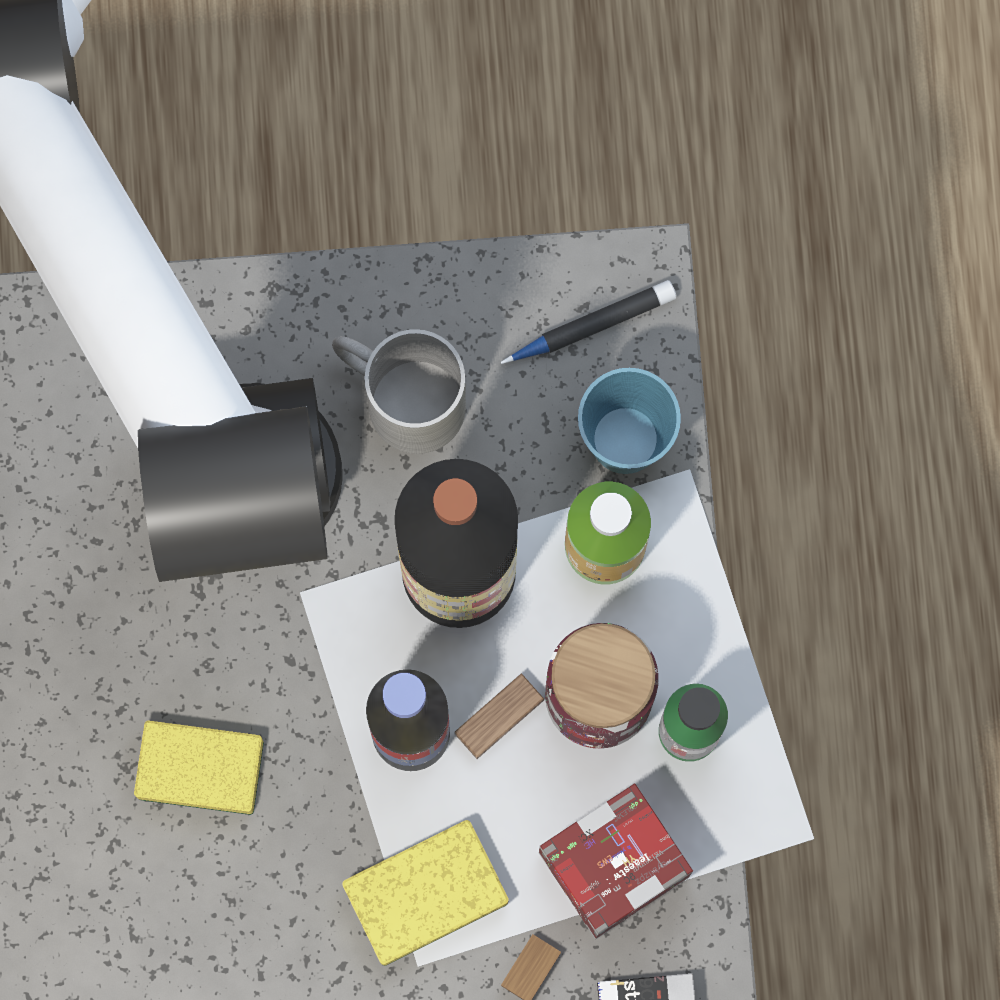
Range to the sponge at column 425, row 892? 281 centimeters
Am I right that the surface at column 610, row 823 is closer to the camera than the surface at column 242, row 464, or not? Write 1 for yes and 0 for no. 0
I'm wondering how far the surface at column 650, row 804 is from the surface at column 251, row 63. 105 centimeters
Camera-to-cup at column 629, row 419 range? 290 centimeters
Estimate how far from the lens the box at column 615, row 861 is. 277 centimeters
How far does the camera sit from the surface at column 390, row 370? 290 centimeters
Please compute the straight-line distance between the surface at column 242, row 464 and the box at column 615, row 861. 54 centimeters
